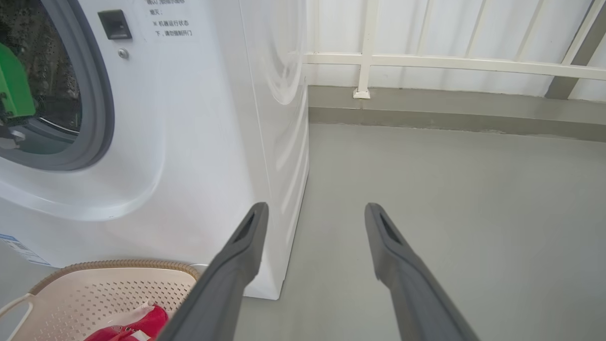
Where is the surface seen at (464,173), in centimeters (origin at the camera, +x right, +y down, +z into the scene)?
(47.5, 0.8, 69.8)

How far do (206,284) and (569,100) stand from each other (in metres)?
1.485

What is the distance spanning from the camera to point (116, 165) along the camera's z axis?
285 millimetres

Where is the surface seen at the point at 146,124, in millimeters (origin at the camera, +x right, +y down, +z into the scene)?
(-152, -45, 238)

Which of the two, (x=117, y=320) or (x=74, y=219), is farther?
(x=117, y=320)

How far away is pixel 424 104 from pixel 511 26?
38.2 centimetres

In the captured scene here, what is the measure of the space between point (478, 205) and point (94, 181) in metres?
0.773

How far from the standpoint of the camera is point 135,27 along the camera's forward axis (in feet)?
0.592

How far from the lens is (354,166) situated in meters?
0.744

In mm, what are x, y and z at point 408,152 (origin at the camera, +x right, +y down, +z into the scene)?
(346, -57, 790)

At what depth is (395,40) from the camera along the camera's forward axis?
0.879 m

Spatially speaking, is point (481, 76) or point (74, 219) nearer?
point (74, 219)

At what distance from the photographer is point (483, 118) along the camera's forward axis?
87.5 cm

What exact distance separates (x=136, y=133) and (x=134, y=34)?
0.101 metres

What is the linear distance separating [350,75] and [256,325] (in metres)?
0.902

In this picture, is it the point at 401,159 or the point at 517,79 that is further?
the point at 517,79

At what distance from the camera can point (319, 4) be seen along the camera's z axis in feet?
2.675

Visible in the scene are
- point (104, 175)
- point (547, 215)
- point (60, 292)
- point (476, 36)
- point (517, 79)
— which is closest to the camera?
point (104, 175)

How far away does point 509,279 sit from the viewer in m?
0.447

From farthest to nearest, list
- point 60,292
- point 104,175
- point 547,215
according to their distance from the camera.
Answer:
1. point 547,215
2. point 60,292
3. point 104,175

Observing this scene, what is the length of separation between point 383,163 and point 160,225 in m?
0.623

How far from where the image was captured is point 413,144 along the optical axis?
2.700ft

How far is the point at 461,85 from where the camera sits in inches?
39.06
